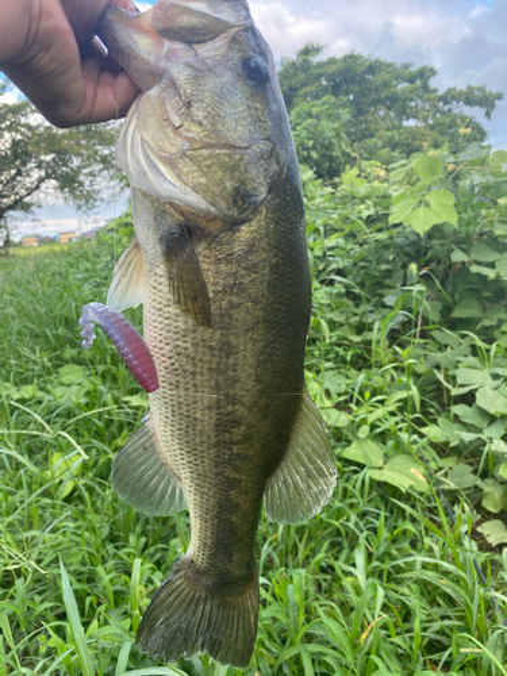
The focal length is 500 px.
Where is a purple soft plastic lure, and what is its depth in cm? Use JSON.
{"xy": [121, 342], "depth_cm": 28.4}
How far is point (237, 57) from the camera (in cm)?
33.3
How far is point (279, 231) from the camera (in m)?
0.323
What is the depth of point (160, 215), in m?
0.320
